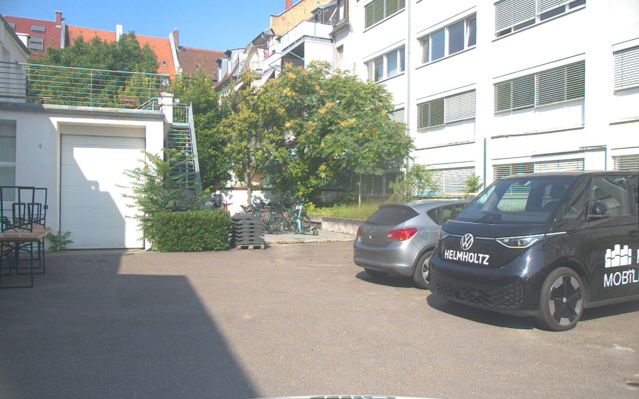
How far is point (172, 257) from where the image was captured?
13.3m

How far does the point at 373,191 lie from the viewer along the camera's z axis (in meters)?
30.0

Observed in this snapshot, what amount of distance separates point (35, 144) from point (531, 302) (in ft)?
47.0

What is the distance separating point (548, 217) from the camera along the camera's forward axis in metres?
6.48

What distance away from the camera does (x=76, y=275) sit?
10.1 metres

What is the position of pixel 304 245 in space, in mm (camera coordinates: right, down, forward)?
(-645, 1510, 17433)

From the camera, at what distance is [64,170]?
16.3 meters

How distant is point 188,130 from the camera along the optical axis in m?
25.1

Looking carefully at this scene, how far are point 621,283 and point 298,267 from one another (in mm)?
6872

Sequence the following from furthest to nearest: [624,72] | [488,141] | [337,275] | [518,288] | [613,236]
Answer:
1. [488,141]
2. [624,72]
3. [337,275]
4. [613,236]
5. [518,288]

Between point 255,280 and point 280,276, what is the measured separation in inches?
27.7

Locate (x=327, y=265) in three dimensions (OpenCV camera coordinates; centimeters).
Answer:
(6, 151, 1227)

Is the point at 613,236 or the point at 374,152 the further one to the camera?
the point at 374,152

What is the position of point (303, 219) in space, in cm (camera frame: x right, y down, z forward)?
(-83, 86, 2052)

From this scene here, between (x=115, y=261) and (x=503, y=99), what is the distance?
15791 millimetres

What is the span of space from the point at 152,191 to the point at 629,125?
14.5 metres

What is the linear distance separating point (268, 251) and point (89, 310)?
844 centimetres

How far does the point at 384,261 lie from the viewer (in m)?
9.23

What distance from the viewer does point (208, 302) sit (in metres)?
7.67

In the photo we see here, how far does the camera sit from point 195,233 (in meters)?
14.9

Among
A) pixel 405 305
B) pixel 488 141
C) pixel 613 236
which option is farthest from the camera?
pixel 488 141

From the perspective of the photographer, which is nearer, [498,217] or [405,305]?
[498,217]

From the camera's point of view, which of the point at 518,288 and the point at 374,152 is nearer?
the point at 518,288
